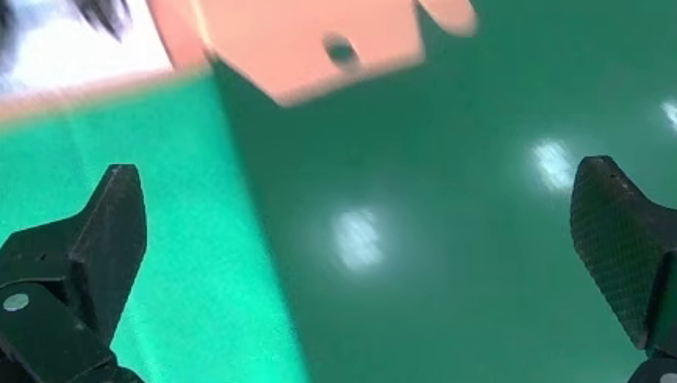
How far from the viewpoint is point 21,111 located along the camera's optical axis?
0.393 m

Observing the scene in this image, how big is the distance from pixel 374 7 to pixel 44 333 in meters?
0.424

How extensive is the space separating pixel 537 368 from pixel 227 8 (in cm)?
41.6

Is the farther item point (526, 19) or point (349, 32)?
point (526, 19)

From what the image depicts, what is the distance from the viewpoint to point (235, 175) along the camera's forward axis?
0.476 m

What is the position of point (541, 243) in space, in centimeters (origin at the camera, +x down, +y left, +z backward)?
(4.8, -19.0, -65.3)

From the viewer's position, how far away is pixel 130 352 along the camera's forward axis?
418 mm

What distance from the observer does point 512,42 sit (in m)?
0.661

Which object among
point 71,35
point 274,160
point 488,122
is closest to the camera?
point 71,35

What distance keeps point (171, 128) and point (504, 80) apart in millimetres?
339

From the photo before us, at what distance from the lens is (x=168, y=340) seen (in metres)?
0.433

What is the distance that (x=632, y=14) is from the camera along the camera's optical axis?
772 millimetres

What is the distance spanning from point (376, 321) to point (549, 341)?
199 mm

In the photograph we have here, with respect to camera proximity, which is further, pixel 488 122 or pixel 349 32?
pixel 488 122

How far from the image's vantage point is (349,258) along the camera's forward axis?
1.708ft

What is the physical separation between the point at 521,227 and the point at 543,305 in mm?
73

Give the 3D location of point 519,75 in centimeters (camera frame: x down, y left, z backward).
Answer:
(-11.2, -17.4, -65.8)

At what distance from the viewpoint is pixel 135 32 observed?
0.445 meters

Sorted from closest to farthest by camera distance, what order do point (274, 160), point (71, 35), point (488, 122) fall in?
point (71, 35) → point (274, 160) → point (488, 122)

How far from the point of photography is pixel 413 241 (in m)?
0.561

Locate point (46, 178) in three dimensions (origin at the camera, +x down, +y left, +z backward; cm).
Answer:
(-0.8, 17.6, -40.4)

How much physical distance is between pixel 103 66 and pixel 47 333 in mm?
368
